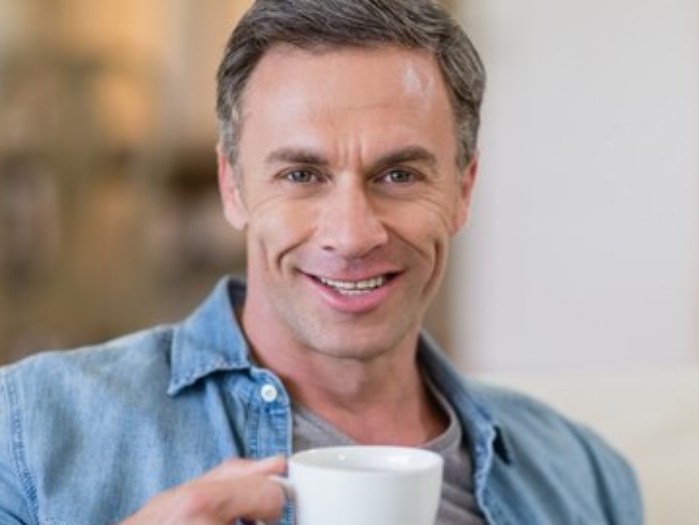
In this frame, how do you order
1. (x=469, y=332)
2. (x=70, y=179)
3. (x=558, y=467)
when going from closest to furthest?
(x=558, y=467), (x=70, y=179), (x=469, y=332)

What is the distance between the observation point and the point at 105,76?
3.80 m

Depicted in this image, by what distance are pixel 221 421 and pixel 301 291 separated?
124mm

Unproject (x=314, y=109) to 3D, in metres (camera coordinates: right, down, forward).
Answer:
(-0.03, -0.12, 1.13)

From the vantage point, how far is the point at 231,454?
3.66 feet

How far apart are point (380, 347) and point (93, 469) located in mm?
258

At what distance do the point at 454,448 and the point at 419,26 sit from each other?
15.1 inches

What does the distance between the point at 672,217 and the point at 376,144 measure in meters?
3.83

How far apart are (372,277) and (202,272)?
4.01 m

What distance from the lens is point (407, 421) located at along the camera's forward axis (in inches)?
51.2

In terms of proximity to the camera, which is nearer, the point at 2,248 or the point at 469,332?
the point at 2,248

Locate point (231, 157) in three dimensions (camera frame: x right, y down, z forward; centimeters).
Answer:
(-10, -9, 122)

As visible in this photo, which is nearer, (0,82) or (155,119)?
(155,119)

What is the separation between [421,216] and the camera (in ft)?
3.85

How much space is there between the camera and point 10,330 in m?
3.74

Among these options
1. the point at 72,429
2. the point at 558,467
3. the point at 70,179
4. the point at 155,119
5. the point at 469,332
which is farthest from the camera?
the point at 469,332

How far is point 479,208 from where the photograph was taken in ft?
16.6

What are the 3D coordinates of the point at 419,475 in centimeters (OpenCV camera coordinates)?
(4, 13, 82)

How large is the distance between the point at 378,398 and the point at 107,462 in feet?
0.91

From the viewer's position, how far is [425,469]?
0.83 meters

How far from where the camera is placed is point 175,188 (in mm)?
5508

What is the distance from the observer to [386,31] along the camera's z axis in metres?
1.14
